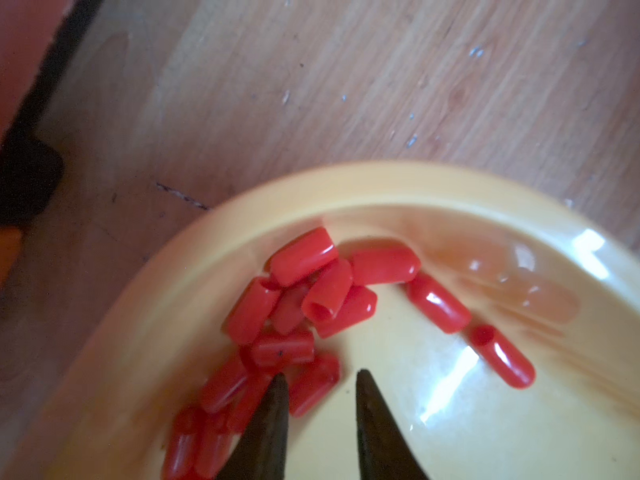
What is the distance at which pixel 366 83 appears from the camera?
0.095 meters

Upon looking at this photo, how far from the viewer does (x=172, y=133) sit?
3.80 inches

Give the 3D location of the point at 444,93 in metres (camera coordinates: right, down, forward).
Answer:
(0.044, -0.049, 0.096)

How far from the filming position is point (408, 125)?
9.7 centimetres

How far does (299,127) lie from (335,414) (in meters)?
0.103

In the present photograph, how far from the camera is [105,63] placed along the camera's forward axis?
94 mm

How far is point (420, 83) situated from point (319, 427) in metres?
0.127

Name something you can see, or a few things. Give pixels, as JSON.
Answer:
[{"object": "yellow tray", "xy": [588, 245]}]

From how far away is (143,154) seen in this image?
0.097 m

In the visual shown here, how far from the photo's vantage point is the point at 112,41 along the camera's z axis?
93 millimetres

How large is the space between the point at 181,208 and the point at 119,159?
2.8cm

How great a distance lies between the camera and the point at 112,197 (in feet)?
0.323

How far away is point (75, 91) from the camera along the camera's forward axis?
3.73 inches

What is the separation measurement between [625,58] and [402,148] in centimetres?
8.4

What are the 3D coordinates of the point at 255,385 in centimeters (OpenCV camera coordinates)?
(-2.2, 4.7, 9.4)
